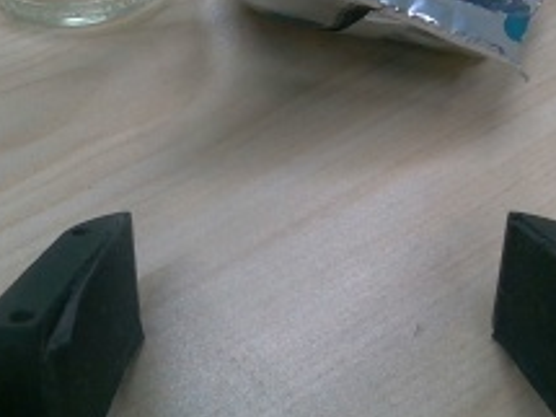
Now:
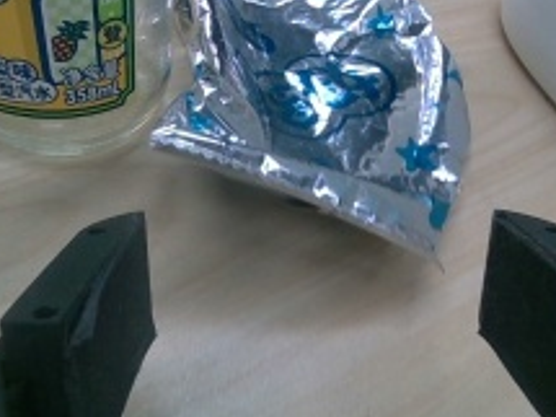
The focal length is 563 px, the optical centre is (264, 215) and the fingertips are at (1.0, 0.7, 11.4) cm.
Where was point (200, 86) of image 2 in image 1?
out of view
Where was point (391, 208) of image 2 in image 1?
[456, 16]
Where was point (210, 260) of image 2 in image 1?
[253, 110]
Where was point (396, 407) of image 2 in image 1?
[482, 244]
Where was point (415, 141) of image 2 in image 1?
out of view
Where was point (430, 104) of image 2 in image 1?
out of view
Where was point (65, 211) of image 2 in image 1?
[93, 77]
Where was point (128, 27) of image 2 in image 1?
out of view
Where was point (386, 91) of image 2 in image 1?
out of view
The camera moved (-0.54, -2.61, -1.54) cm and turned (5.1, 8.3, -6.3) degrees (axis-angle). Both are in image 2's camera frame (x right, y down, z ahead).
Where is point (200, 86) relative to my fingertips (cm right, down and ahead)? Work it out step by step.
In image 1: out of view, so can't triangulate
Depth: about 14.4 cm
Right of the camera = (x - centre x) * depth / focal length = (200 - 264) * 14.4 / 563 = -1.6 cm
Down from the camera = (y - centre y) * depth / focal length = (86 - 215) * 14.4 / 563 = -3.3 cm
Offset = (right, down, depth) - fingertips = (-1.6, -3.3, 14.4) - (1.0, 0.7, 11.4) = (-2.6, -4.0, 3.0) cm
Would closing now pinch that exact spot? no
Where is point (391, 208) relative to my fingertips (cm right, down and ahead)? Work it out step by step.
In image 1: (456, 16)
Lens distortion: small
Corrected for the turn = (456, 16) rotated by (-5.1, -8.3, 6.3) degrees = (382, 94)
Shift in y = 94 - 208 = -114 px
Pixels from centre = 94 - 215 = -121 px
Depth = (focal length * move down - pixels from centre * move ahead) / shift = (563 * (-2.61) - (-121) * (-1.54)) / (-114) = (-1469.43 - 186.34) / (-114) = -1655.77 / (-114) = 14.5 cm
Right of the camera = (x - centre x) * depth / focal length = (391 - 264) * 14.5 / 563 = 3.3 cm
Down from the camera = (y - centre y) * depth / focal length = (208 - 215) * 14.5 / 563 = -0.2 cm
Offset = (right, down, depth) - fingertips = (3.3, -0.2, 14.5) - (1.0, 0.7, 11.4) = (2.3, -0.9, 3.1) cm
Would closing now pinch that exact spot? no
